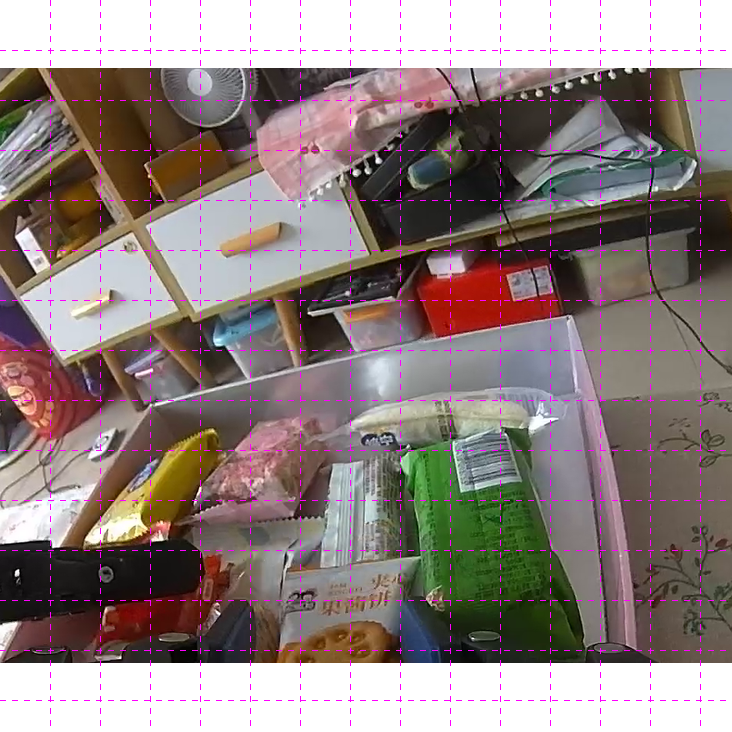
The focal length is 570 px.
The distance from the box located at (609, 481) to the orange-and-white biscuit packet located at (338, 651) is 10.2 cm.
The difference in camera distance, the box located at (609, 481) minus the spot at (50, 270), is -88.8 cm.
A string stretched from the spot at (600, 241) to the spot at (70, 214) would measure 106.3 cm.
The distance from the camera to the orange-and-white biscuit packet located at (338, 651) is 15.0 cm.
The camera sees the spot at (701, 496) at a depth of 20.2 cm.
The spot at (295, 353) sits 112.4 cm from the camera.
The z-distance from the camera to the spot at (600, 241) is 84.9 cm.
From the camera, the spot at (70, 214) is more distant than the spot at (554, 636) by 99.0 cm.
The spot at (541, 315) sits 94.2 cm from the camera.
